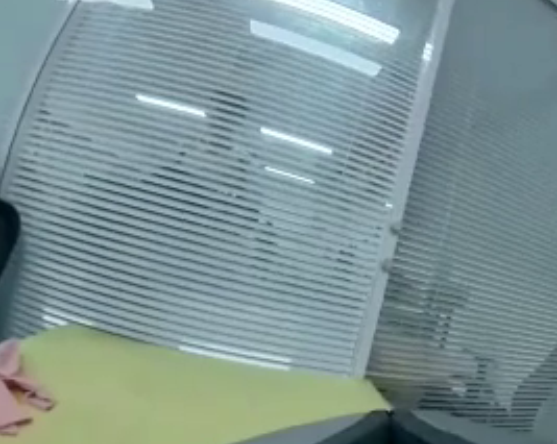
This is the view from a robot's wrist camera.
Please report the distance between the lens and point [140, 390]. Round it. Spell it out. Fifty-one centimetres.
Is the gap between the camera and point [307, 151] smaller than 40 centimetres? No.
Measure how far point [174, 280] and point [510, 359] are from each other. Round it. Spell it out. One hundred five centimetres.
